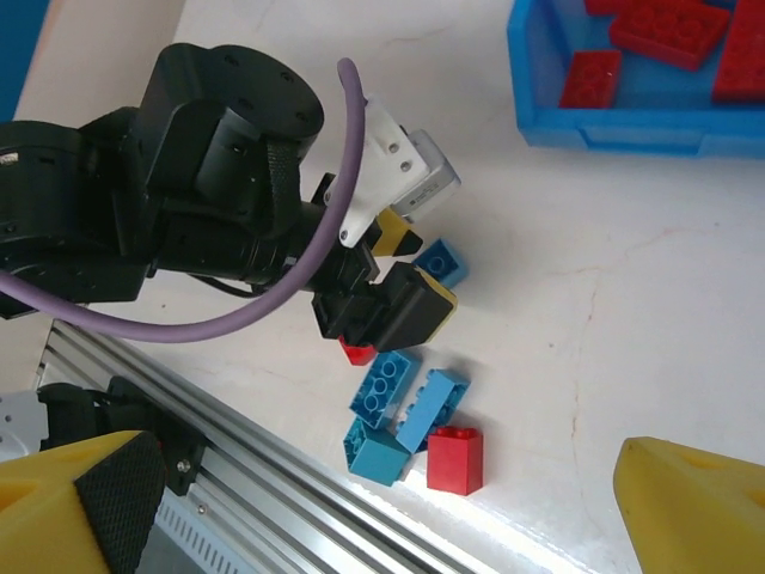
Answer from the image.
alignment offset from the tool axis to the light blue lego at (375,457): 1 cm left and 21 cm down
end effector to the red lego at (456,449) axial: 18 cm
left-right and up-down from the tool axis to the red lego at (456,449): 5 cm right and 18 cm down
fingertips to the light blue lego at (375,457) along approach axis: 20 cm
